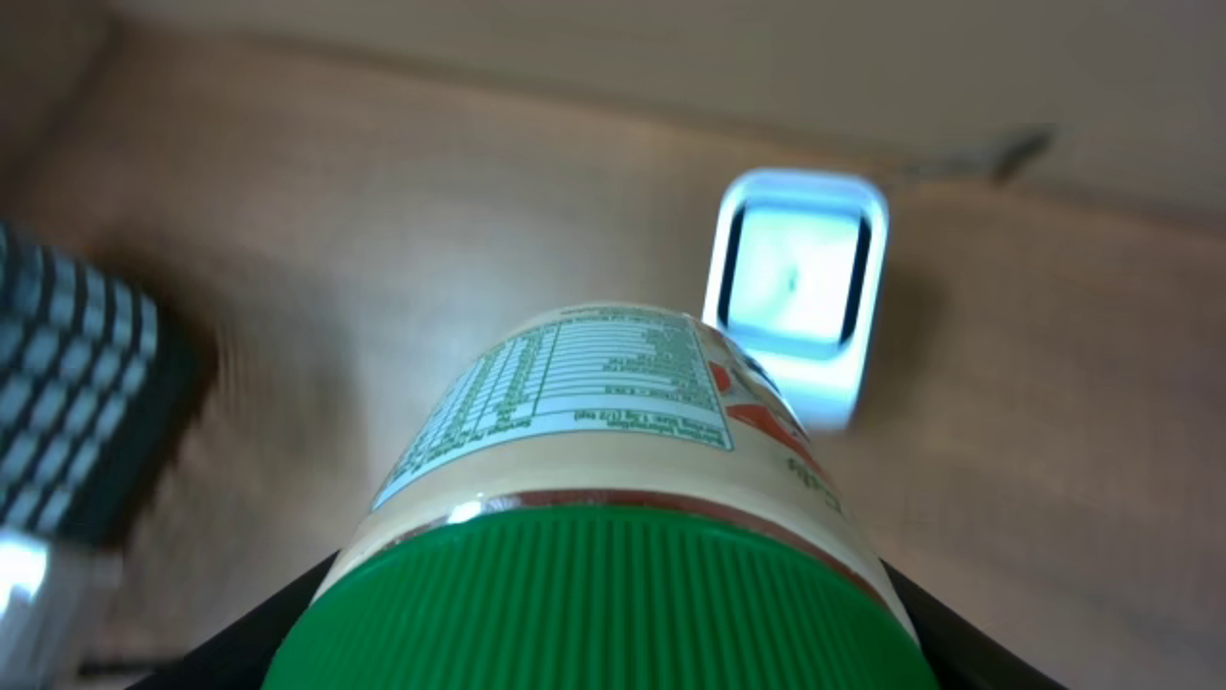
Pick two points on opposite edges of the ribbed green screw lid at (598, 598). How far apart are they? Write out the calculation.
Physical size ≈ 5.5 cm
Opposite edges: (320, 598), (868, 598)
Size in pixels = 868 - 320 = 548 px
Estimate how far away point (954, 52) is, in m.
0.326
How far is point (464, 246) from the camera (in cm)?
48.5
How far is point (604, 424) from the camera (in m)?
0.073
